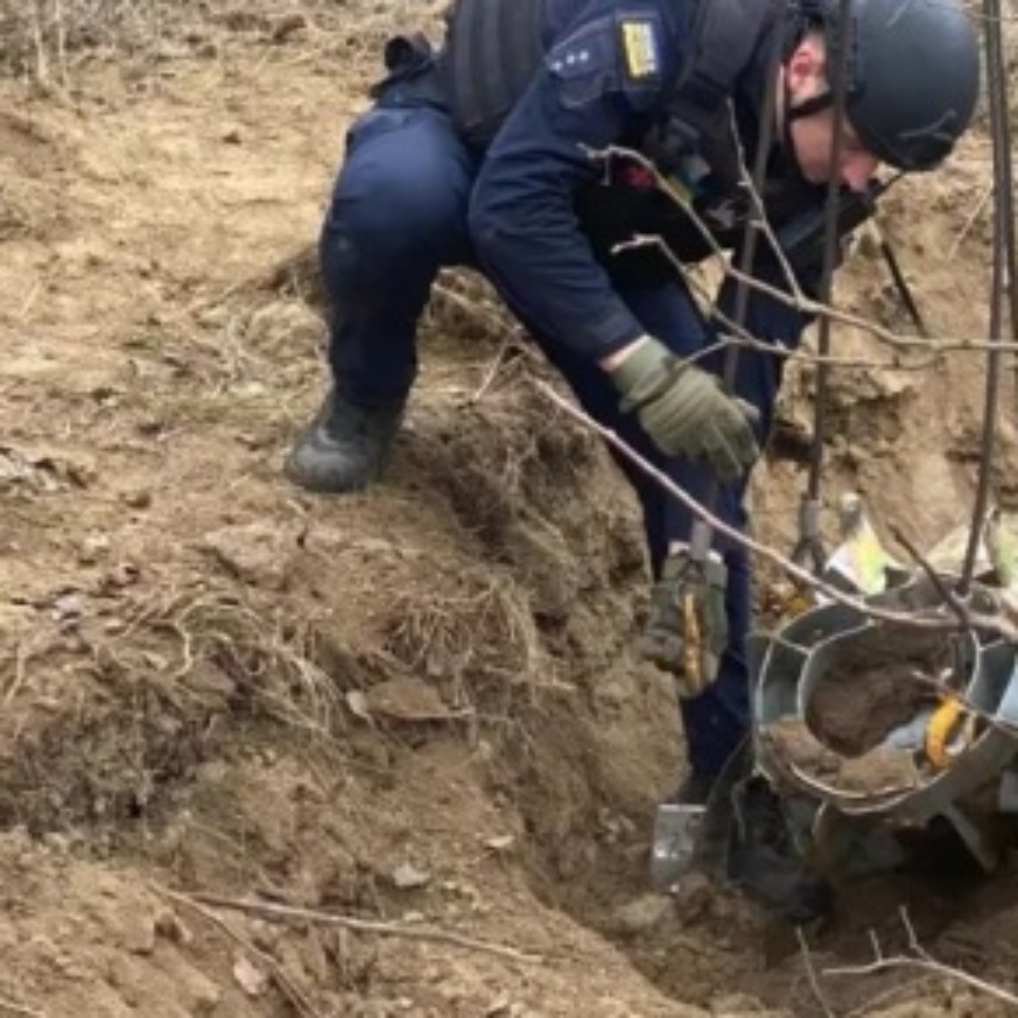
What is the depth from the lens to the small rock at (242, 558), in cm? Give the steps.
Opposite edges: (199, 548), (295, 548)
Real size across the line of sight ≈ 16.1 cm
Apparent size = 295 - 199 = 96 px
Focal length ≈ 2610 px
Distance = focal length * real size / apparent size = 2610 * 16.1 / 96 = 437.7 cm
